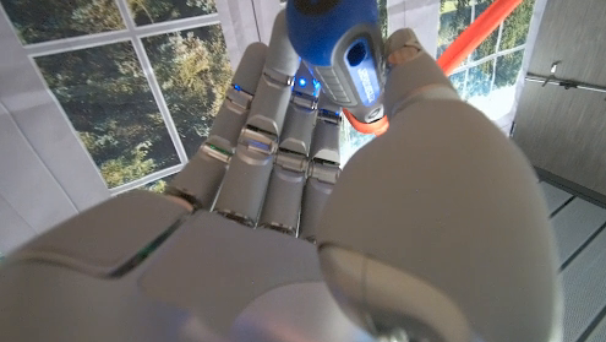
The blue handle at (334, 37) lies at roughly 8.4 cm from the camera.
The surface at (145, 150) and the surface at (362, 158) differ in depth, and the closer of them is the surface at (362, 158).
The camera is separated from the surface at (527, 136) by 181.7 cm.
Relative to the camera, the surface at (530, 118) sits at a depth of 175.5 cm.
